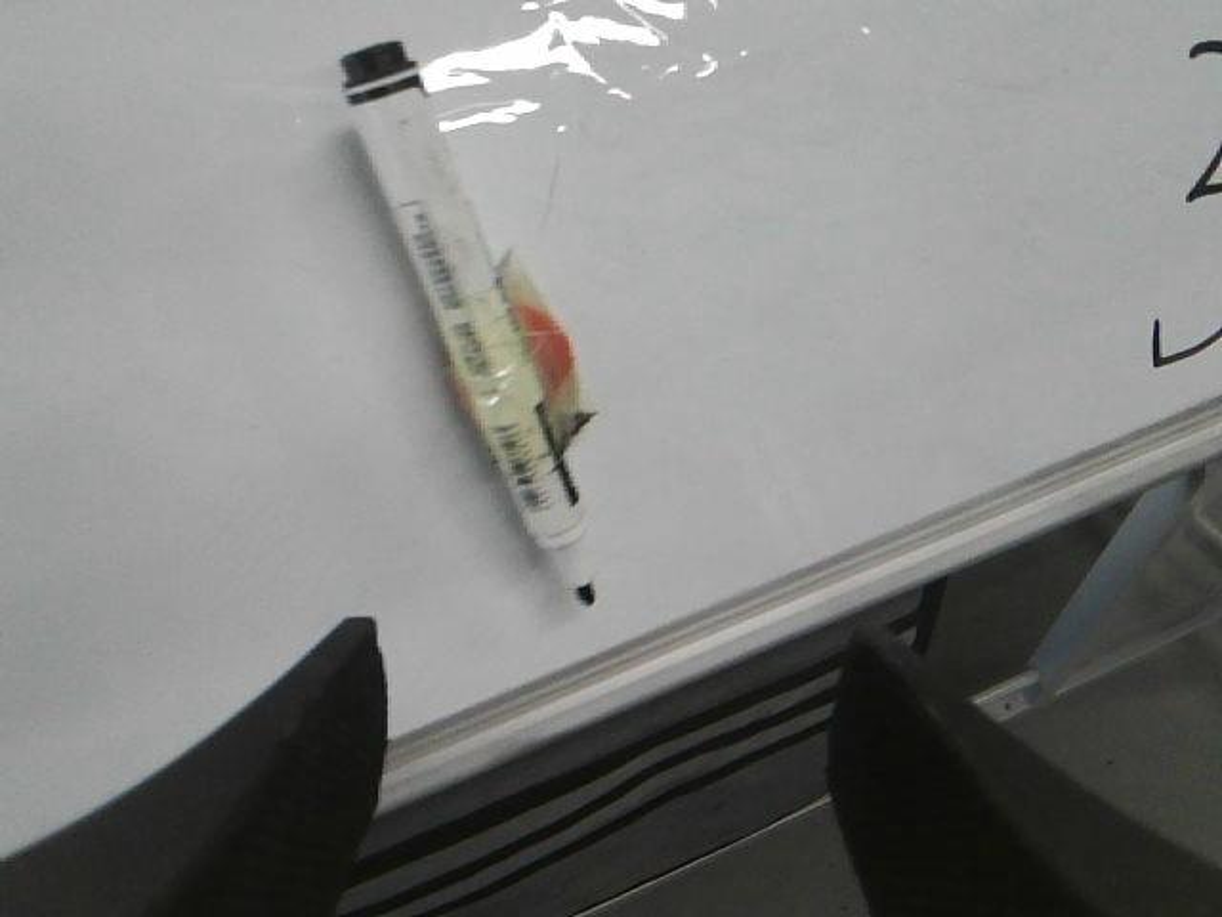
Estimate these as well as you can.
Please check if the marker @ 401,134's width goes beyond 4 centimetres. Answer yes or no. no
Please report the distance between the lens and the whiteboard @ 860,249. 24.4 centimetres
Measure how far the marker @ 401,134 and the whiteboard @ 860,249 are from each other. 12.3 centimetres
Measure the marker @ 401,134 for me, longest side. 13.5 centimetres
